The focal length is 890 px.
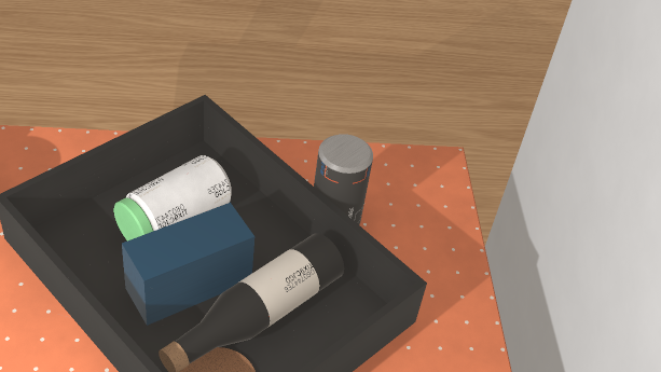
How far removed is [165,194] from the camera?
1.05 m

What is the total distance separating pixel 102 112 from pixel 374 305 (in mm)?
1424

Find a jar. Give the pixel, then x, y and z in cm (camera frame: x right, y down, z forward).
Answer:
(174,197), at (-18.5, 1.4, 105.3)

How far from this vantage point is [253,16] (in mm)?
2645

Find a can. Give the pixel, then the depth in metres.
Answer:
(344,173), 1.043 metres

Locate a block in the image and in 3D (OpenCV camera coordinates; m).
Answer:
(187, 262), at (-0.155, 0.083, 0.969)

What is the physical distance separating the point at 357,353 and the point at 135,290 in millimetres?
256

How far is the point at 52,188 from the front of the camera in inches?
41.85

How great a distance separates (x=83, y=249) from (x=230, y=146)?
0.760 feet

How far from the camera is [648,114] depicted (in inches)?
35.11

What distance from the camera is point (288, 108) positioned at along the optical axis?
237.6 cm

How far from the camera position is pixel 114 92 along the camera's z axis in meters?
2.35

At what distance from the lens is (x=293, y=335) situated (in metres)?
1.02

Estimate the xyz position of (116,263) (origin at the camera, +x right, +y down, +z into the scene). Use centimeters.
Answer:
(-25.3, 9.2, 106.0)

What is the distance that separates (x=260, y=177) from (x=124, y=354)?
318 millimetres

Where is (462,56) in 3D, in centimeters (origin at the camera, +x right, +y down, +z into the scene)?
(38.9, -38.2, 261.8)

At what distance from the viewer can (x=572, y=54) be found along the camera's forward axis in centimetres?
110.3
